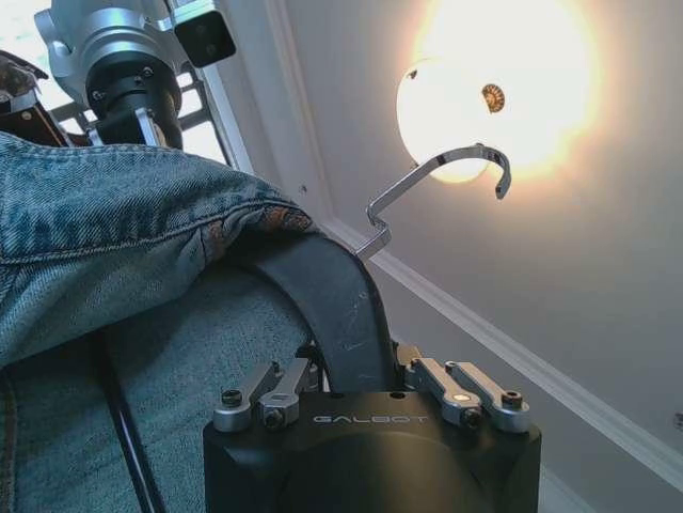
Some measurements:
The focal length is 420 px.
### Less than 20 cm between the lens and pixel (180, 43)?
No.

### depth of pixel (156, 90)
31.2 cm.

### Which has the lower depth value, pixel (132, 90) or pixel (66, 41)?
Pixel (132, 90).

### What is the distance between the camera and pixel (172, 105)?
33.0 cm.

### From pixel (172, 105), how far is pixel (180, 43)?
5.9 cm.

